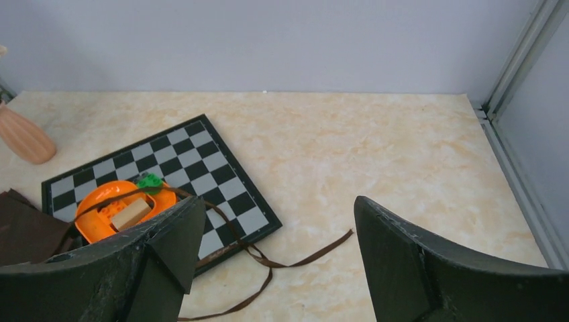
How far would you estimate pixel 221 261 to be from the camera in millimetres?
394

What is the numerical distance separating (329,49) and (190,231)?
54.0 cm

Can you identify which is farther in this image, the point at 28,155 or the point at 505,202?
the point at 28,155

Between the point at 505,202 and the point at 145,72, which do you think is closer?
the point at 505,202

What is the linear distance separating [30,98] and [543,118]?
1.118 m

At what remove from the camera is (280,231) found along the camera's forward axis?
438 millimetres

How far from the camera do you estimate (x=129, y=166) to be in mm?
522

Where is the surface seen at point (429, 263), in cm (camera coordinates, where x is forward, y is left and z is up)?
(7.4, -3.7, -2.6)

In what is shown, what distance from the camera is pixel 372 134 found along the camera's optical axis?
558 mm

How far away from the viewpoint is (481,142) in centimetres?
52.3

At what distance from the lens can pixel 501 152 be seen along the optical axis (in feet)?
1.702

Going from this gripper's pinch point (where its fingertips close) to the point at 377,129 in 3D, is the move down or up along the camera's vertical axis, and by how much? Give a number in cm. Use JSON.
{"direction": "up", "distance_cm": 8.7}

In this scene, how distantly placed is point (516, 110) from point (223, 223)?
0.574m

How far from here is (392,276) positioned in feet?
0.323

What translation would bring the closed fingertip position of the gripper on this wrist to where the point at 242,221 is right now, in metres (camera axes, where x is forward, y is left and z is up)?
(0.281, 0.058, -0.066)

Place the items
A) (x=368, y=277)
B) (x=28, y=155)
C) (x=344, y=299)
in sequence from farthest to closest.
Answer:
1. (x=28, y=155)
2. (x=344, y=299)
3. (x=368, y=277)

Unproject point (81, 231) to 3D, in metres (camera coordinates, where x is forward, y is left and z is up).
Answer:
(0.406, 0.288, -0.097)

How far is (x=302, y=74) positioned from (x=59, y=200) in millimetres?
512

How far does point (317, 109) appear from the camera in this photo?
0.621m

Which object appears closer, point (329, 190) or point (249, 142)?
point (329, 190)

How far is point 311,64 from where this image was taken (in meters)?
0.611

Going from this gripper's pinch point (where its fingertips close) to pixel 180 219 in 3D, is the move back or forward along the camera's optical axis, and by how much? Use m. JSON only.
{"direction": "back", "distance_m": 0.035}

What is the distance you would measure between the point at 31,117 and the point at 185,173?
1.598 feet

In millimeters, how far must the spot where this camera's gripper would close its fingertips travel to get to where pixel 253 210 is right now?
300

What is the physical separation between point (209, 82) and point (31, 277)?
0.676m

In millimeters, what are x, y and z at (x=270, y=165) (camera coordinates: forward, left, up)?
(526, 27, -4)

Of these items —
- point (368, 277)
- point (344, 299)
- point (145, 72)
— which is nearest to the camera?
point (368, 277)
